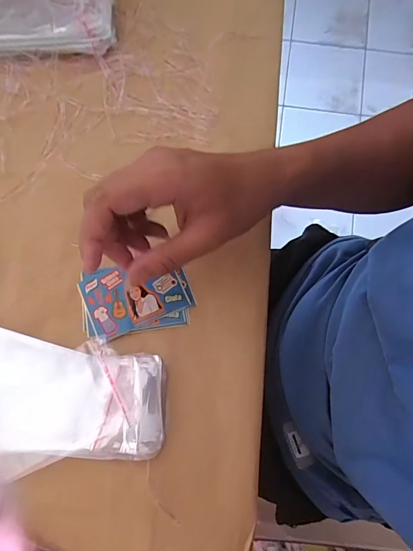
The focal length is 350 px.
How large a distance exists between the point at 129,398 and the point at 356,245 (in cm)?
37.9

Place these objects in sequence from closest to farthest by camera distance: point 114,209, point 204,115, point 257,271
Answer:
point 114,209 → point 257,271 → point 204,115

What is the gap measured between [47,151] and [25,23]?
144 mm

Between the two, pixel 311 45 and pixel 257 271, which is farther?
pixel 311 45

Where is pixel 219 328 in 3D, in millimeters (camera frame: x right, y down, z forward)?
(11, 53, 330)

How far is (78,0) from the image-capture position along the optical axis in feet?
1.300

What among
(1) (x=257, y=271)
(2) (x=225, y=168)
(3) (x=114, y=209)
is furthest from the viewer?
(1) (x=257, y=271)

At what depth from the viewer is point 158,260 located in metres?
0.255

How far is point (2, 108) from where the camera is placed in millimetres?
374

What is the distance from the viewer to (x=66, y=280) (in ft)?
1.101

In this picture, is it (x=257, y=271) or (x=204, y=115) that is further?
(x=204, y=115)

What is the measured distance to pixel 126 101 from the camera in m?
0.390

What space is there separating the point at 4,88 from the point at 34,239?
0.170 meters

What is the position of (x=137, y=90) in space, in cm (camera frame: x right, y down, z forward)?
(-7.5, -19.0, 39.5)

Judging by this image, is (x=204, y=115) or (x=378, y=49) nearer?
(x=204, y=115)

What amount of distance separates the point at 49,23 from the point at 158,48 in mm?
114

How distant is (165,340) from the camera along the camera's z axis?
0.321 m

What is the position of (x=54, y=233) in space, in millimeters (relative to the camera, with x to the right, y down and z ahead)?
(-149, -38, 343)

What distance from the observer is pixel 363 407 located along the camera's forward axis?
1.014ft

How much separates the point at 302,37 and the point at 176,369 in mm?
1684

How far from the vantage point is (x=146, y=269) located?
25.7 cm

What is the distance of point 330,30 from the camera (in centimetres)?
160.7

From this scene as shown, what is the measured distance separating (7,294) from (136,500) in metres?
0.223
